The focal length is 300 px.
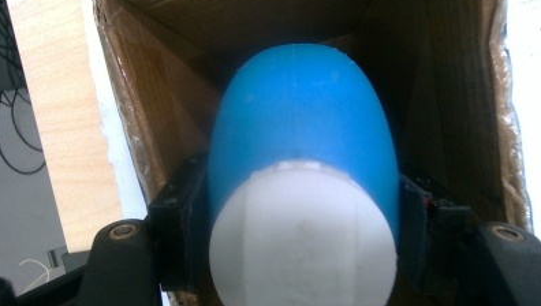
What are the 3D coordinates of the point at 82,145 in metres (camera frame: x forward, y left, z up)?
(0.286, 0.184, 0.007)

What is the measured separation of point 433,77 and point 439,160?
3.2 cm

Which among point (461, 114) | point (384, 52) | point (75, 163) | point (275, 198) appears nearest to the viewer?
point (275, 198)

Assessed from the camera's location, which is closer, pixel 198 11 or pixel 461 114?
pixel 461 114

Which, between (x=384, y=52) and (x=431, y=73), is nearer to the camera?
(x=431, y=73)

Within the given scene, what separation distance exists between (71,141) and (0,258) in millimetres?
1239

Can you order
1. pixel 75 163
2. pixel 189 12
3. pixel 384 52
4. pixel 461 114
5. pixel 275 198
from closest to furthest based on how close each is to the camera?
1. pixel 275 198
2. pixel 461 114
3. pixel 189 12
4. pixel 384 52
5. pixel 75 163

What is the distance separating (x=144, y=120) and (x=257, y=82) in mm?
36

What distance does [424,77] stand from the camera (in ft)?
0.356

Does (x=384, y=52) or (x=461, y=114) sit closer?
(x=461, y=114)

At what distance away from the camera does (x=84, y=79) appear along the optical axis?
27.7 centimetres

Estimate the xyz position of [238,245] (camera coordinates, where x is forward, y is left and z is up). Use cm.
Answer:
(6.1, 0.7, -1.9)

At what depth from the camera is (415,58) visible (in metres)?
0.113

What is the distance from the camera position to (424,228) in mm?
74

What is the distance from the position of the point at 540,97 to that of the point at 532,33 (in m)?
0.047

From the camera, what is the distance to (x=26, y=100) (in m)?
1.007

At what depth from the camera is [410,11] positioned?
4.41 inches

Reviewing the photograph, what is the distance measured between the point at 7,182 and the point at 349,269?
4.608ft

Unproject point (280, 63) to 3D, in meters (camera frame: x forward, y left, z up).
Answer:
(0.085, -0.003, 0.025)

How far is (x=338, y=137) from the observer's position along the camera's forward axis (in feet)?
0.245

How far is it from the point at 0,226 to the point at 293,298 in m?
1.467

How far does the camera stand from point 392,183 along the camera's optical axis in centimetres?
8.2

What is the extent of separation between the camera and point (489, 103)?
2.93 inches
